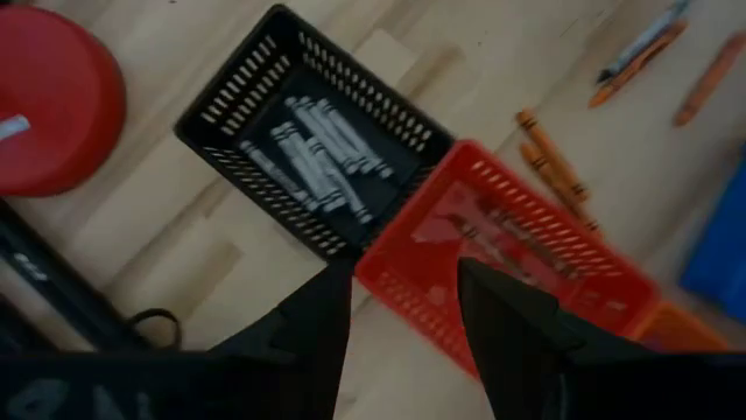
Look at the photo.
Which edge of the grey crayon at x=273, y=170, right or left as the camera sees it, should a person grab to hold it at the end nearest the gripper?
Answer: right
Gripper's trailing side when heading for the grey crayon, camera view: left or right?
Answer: right
